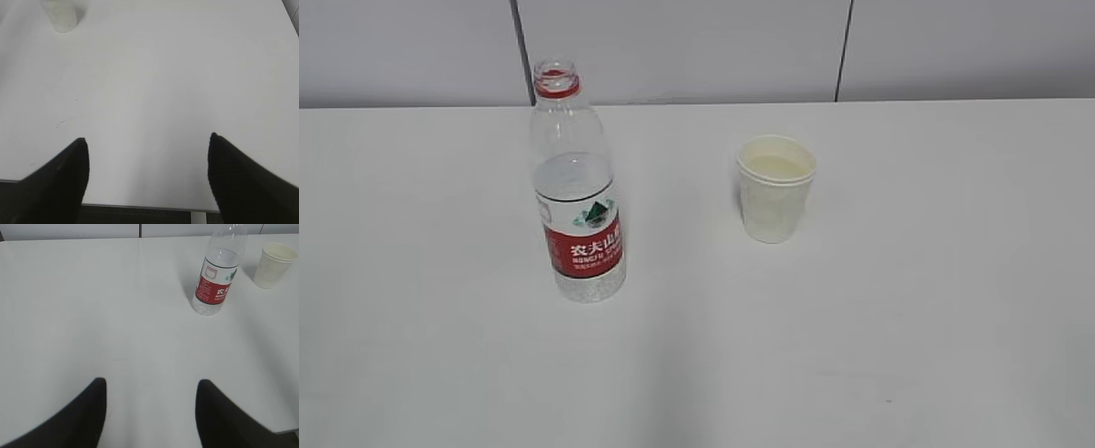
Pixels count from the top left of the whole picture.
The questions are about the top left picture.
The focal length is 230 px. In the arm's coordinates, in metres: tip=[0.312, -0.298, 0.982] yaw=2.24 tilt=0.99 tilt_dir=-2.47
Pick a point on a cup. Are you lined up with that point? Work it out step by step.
Cup: at (61, 16)
Spot straight below the gripper: (147, 210)
Offset right in the image ≈ -0.167 m
Offset up in the image ≈ 0.350 m
Image right, in the arm's axes = (cos(yaw), sin(yaw)) = (cos(2.24), sin(2.24)) = (-0.620, 0.784)
Image up, in the arm's axes = (-sin(yaw), cos(yaw)) = (-0.784, -0.620)
Move = offset right · image right + offset up · image up = -0.167 · (-0.620, 0.784) + 0.350 · (-0.784, -0.620) = (-0.171, -0.348) m
Target = tip + move = (0.312, -0.298) + (-0.171, -0.348) = (0.141, -0.646) m
Distance to move = √((-0.171)² + (-0.348)²) = 0.388 m
Lined up (within 0.02 m)? 0.388 ≥ 0.02, so no
